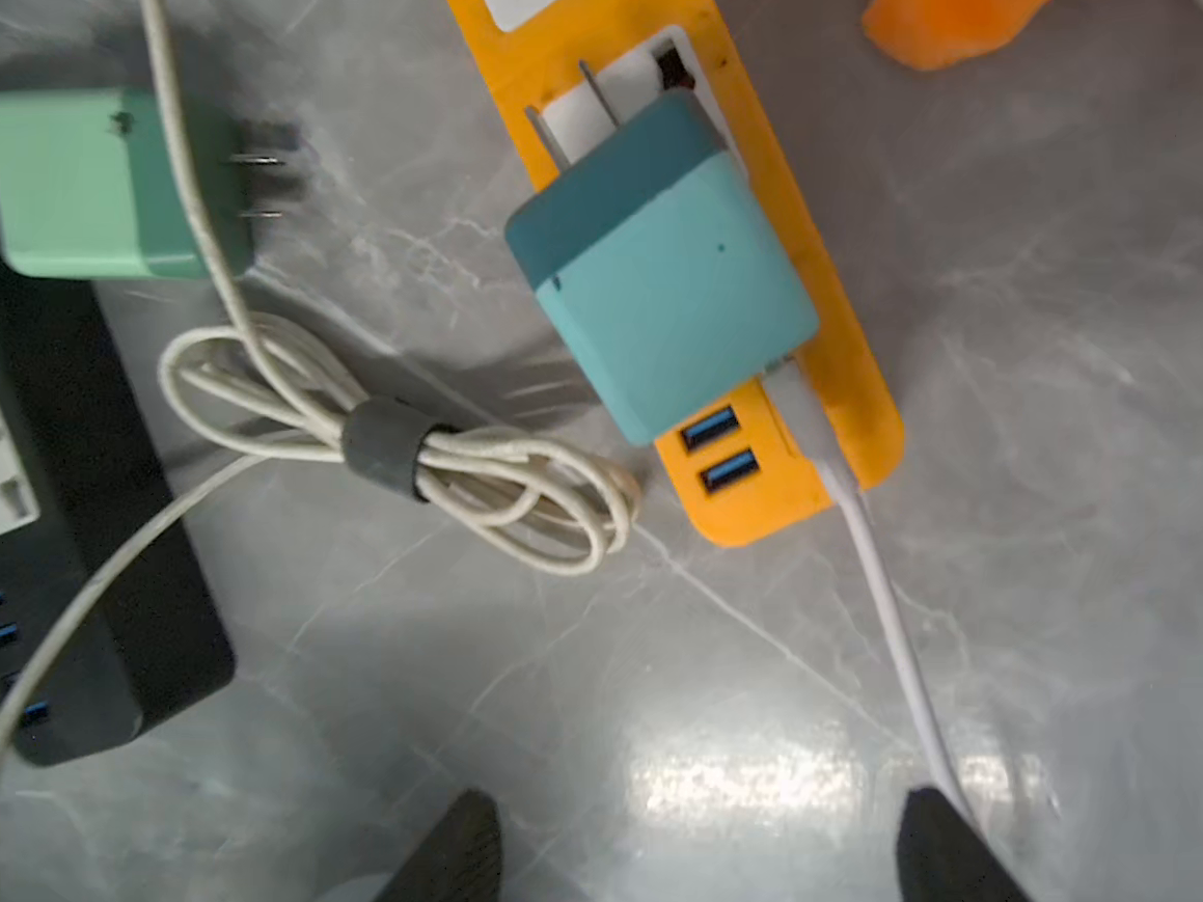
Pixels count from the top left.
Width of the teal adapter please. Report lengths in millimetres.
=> 40
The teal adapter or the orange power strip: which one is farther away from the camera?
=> orange power strip
